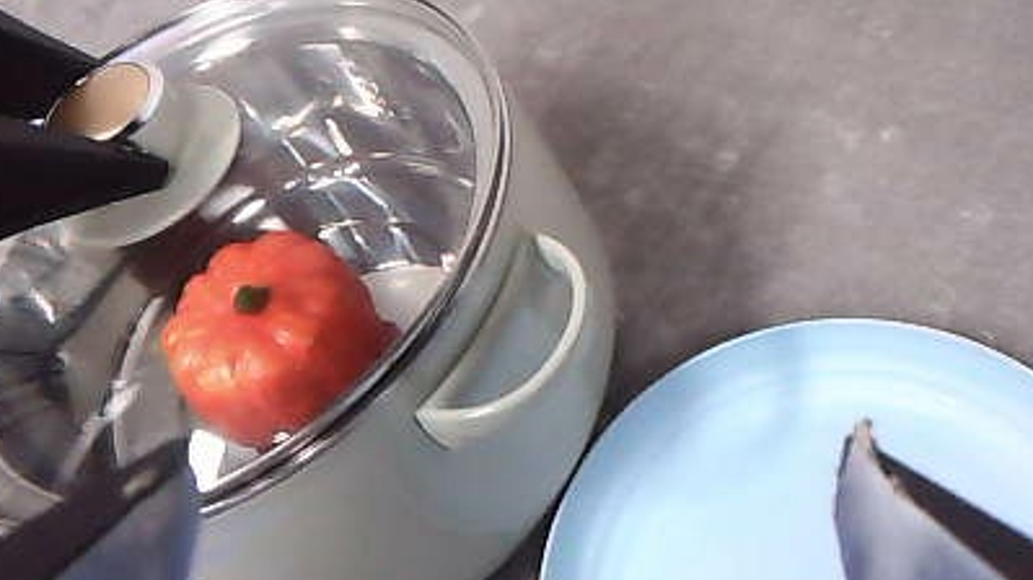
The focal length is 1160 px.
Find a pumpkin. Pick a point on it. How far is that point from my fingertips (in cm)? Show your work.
Where the fingertips would meet: at (519, 467), depth ≈ 13.4 cm
Pumpkin: at (273, 337), depth ≈ 40.8 cm
Ahead = object depth - fingertip depth = 40.8 - 13.4 = 27.4 cm
Right of the fingertips ≈ -8.6 cm
Down from the fingertips ≈ 0.7 cm
Total distance = √(ahead² + right² + down²) = √(27.4² + (-8.6)² + 0.7²) = 28.7 cm
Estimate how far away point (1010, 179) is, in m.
0.464
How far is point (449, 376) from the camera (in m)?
0.359
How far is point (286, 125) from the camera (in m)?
0.504
